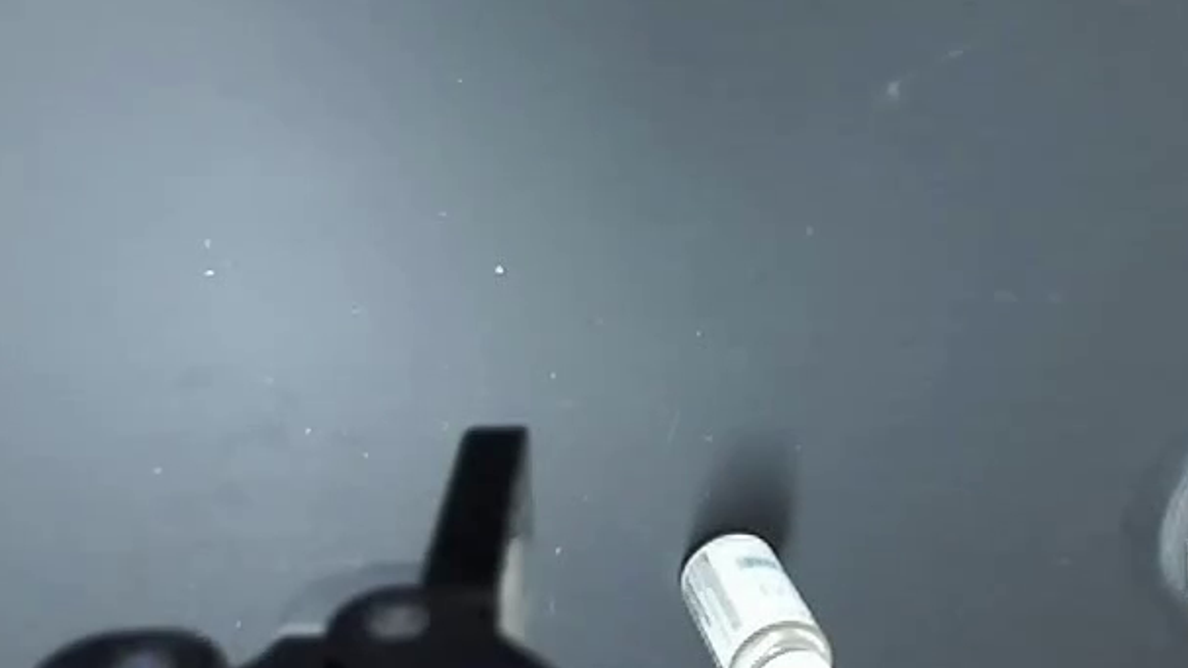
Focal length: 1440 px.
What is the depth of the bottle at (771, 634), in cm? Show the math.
True span ≈ 4.9 cm
Edges: (717, 667), (809, 611)
Span in the image = √((809 − 717)² + (667 − 611)²) = 108 px
Distance from the camera = focal length × true span / span in the image = 1440 × 4.9 / 108 = 65.3 cm
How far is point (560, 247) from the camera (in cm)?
63.5
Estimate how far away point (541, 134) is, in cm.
61.2
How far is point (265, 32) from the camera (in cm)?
56.3
